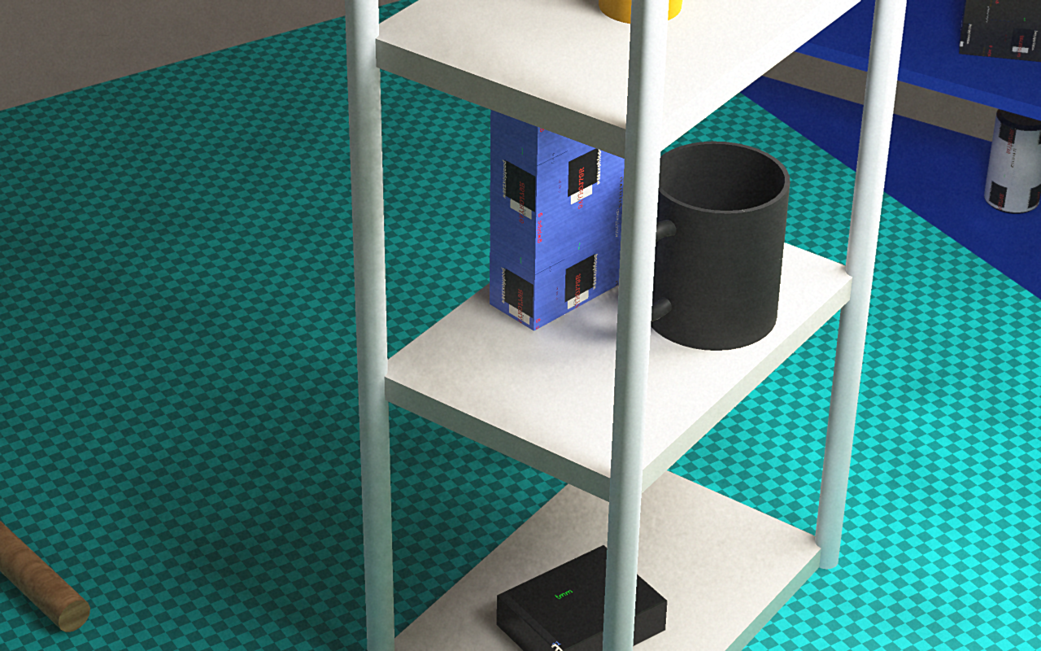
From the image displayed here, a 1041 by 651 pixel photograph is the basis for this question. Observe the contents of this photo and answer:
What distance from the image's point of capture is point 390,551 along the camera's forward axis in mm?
1457

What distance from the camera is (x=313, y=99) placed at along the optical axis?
214.6 cm

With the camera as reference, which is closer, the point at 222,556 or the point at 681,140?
the point at 222,556

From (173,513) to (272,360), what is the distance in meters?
0.197

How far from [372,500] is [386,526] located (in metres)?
0.025

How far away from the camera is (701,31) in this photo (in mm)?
1257

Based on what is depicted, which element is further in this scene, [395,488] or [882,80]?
[395,488]

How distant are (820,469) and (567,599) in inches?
11.00

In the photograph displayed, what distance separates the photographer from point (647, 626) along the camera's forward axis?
1.514 meters

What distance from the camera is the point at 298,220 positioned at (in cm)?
197.4

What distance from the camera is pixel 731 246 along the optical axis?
53.48 inches

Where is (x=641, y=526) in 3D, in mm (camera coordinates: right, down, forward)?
(85, 141, 1618)

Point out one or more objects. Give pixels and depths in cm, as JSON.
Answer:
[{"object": "mug", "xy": [718, 250], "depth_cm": 136.0}]

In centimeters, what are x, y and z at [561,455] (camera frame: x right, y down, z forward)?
(2.4, 7.4, 131.5)

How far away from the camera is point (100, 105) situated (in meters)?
2.132

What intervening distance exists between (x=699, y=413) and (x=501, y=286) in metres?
0.157

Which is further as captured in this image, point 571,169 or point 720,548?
point 720,548

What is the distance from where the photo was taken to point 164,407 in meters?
1.753
